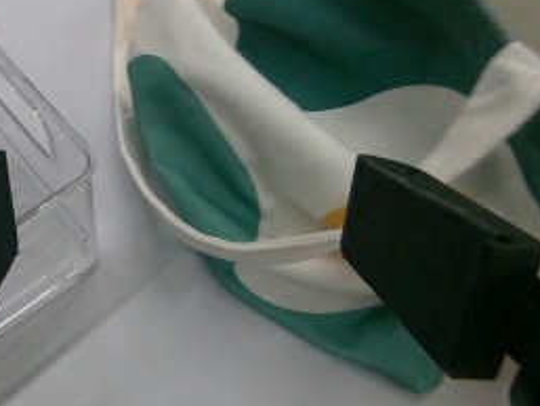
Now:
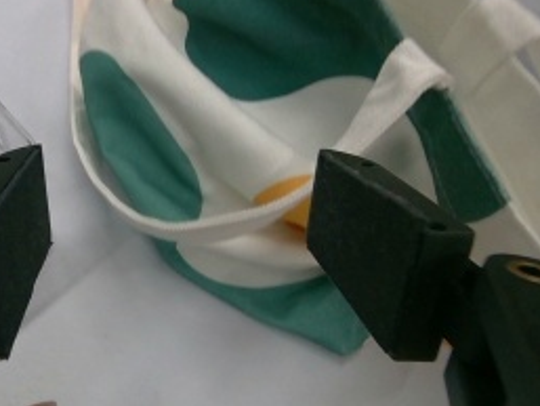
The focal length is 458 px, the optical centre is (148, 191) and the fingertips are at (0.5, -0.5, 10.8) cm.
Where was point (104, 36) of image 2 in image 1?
[156, 40]
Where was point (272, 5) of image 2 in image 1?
[335, 8]
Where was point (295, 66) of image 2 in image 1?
[360, 74]
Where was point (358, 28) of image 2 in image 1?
[439, 32]
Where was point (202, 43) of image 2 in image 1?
[256, 49]
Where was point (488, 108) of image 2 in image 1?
out of view
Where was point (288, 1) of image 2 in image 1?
[354, 4]
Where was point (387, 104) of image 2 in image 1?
[495, 114]
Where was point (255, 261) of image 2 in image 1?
[320, 285]
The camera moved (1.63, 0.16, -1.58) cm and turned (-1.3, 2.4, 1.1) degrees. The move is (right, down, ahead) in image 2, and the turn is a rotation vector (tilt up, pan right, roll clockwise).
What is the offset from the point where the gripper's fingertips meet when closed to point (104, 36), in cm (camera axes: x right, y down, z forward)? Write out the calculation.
Match in image 1: (156, 40)
Lens distortion: small
With the camera's turn undone = (156, 40) rotated by (1.3, -2.4, -1.1) degrees = (134, 28)
Shift in x = 134 - 104 = 30 px
Pixels from centre = 134 - 148 = -14 px
Depth = (focal length * move right - pixels from centre * move ahead) / shift = (458 * 1.63 - (-14) * (-1.58)) / 30 = (746.54 - 22.12) / 30 = 724.42 / 30 = 24.1 cm
Right of the camera = (x - centre x) * depth / focal length = (104 - 148) * 24.1 / 458 = -2.3 cm
Down from the camera = (y - centre y) * depth / focal length = (36 - 191) * 24.1 / 458 = -8.2 cm
From the fingertips = (right, down, depth) - fingertips = (-2.3, -8.2, 24.1) - (0.5, -0.5, 10.8) = (-2.8, -7.7, 13.3) cm
Would closing now pinch that exact spot? no
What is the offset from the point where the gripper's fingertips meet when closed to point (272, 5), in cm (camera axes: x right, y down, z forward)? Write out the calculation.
Match in image 1: (335, 8)
Lens distortion: small
With the camera's turn undone = (335, 8) rotated by (1.3, -2.4, -1.1) degrees = (311, -4)
Shift in x = 311 - 272 = 39 px
Pixels from centre = 311 - 148 = 163 px
Depth = (focal length * move right - pixels from centre * move ahead) / shift = (458 * 1.63 - 163 * (-1.58)) / 39 = (746.54 - (-257.54)) / 39 = 1004.08 / 39 = 25.7 cm
Right of the camera = (x - centre x) * depth / focal length = (272 - 148) * 25.7 / 458 = 7.0 cm
Down from the camera = (y - centre y) * depth / focal length = (5 - 191) * 25.7 / 458 = -10.4 cm
From the fingertips = (right, down, depth) - fingertips = (7.0, -10.4, 25.7) - (0.5, -0.5, 10.8) = (6.5, -9.9, 14.9) cm
Would closing now pinch that exact spot? no
